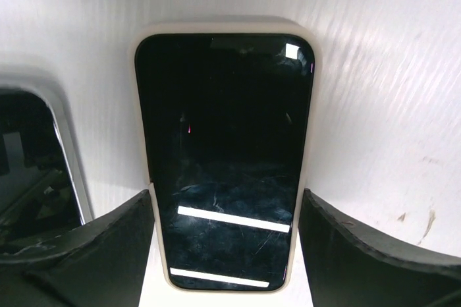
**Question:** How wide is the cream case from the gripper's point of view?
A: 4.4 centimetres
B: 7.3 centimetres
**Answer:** B: 7.3 centimetres

